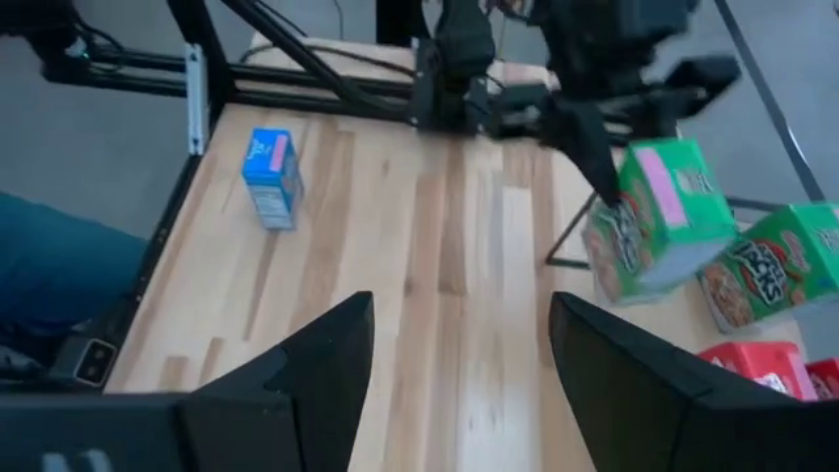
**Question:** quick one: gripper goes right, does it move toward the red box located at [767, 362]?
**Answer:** Yes

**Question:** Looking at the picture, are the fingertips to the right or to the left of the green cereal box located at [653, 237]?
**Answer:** Left

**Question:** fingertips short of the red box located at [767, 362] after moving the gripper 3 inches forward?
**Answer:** Yes

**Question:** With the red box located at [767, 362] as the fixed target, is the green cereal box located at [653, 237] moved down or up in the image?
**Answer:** Down

